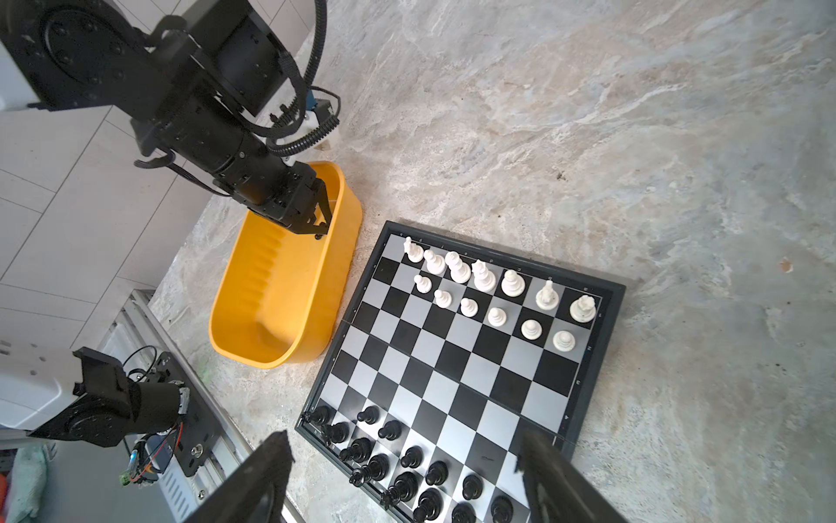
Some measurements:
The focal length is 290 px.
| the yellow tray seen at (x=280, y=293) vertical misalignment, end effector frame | 121 mm down |
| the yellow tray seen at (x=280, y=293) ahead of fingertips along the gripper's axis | 319 mm |
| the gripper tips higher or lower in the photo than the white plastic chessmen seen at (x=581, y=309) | lower |
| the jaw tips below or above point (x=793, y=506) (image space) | above |
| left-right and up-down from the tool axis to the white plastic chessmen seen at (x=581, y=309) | 147 mm right, 38 mm down |
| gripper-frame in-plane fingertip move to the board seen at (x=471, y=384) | 65 mm right, 111 mm down |
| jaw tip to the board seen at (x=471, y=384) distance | 188 mm |
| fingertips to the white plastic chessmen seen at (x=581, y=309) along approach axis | 138 mm |
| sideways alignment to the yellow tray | 176 mm left |
